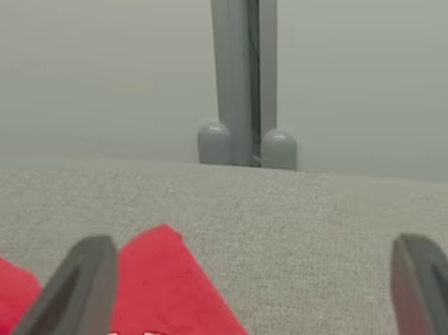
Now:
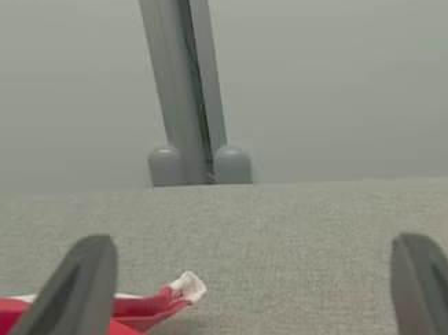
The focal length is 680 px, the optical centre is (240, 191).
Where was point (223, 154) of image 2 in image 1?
[271, 137]
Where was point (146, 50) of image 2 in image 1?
[209, 28]
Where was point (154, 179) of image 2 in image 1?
[202, 155]
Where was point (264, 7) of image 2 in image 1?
[331, 0]
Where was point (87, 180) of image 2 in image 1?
[134, 148]
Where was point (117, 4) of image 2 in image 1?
out of view
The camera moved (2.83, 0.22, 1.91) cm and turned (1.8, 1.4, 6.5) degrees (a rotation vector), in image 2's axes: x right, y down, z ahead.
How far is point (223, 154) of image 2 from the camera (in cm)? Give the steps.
Match in image 1: (271, 137)
Lens distortion: small
Without the rotation = (271, 137) rotated by (-1.8, -1.4, -6.5) degrees = (249, 156)
Shift in x = 249 - 223 = 26 px
Pixels from centre = 249 - 240 = 9 px
Depth = (focal length · move right - pixels from centre · move ahead) / shift = (680 · 2.83 - 9 · 1.91) / 26 = (1924.4 - 17.19) / 26 = 1907.21 / 26 = 73.4 cm
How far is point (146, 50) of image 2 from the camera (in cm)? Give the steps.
Match in image 1: (209, 28)
Lens distortion: small
Without the rotation = (209, 28) rotated by (-1.8, -1.4, -6.5) degrees = (176, 56)
Shift in x = 176 - 146 = 30 px
Pixels from centre = 176 - 240 = -64 px
Depth = (focal length · move right - pixels from centre · move ahead) / shift = (680 · 2.83 - (-64) · 1.91) / 30 = (1924.4 - (-122.24)) / 30 = 2046.64 / 30 = 68.2 cm
